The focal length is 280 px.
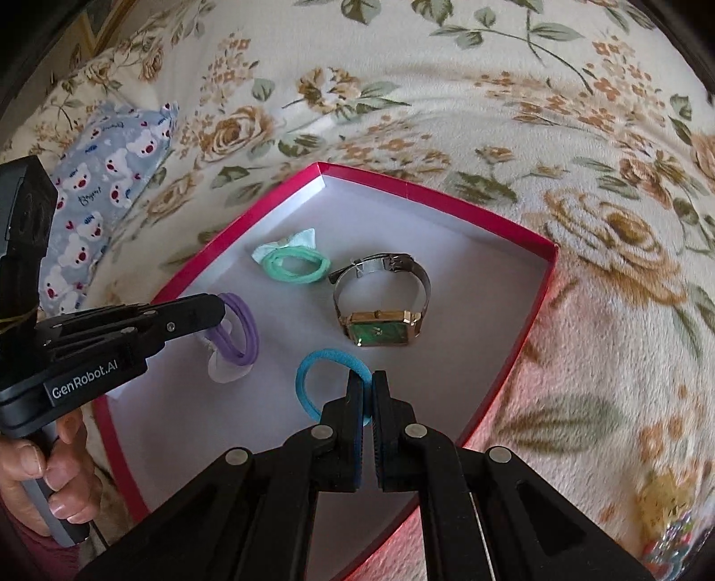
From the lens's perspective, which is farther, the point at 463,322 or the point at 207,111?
the point at 207,111

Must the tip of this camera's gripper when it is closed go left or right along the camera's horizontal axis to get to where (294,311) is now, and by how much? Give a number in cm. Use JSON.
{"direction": "left", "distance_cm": 4.1}

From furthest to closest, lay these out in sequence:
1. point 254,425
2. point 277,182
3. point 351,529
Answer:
point 277,182 > point 254,425 > point 351,529

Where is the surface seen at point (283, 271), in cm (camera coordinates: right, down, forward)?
(-5.0, -2.1, 16.7)

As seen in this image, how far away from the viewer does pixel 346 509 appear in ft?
0.322

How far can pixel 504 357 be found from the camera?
0.392 ft

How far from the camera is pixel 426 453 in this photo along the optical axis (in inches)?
2.59

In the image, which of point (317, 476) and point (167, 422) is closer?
point (317, 476)

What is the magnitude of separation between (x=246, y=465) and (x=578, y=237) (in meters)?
0.209

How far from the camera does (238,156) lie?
1.039 feet

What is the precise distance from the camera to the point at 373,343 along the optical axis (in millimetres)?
136

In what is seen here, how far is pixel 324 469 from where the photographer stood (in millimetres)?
66

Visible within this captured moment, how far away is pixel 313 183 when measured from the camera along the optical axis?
0.701 ft

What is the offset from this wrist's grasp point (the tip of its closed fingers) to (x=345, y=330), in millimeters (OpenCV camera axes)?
(-9, -24, 6)

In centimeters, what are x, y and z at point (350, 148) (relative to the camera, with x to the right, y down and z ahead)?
(-1.2, -16.7, 25.9)

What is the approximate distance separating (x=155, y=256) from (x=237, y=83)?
302 millimetres

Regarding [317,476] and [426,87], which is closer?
[317,476]

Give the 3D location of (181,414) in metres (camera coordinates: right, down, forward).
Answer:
(-0.119, 0.073, 0.142)

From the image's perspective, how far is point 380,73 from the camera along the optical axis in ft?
0.845

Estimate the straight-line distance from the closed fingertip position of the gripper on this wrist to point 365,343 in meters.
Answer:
0.019

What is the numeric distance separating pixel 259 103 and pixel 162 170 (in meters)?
0.266

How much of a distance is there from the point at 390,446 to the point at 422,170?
0.209m

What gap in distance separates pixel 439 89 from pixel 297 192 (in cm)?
23.6

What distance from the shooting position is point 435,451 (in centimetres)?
6.6

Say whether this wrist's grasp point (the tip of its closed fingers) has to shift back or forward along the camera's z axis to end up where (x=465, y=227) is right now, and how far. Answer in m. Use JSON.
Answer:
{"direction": "forward", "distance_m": 0.030}

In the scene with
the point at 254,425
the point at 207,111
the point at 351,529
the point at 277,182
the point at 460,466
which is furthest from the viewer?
the point at 207,111
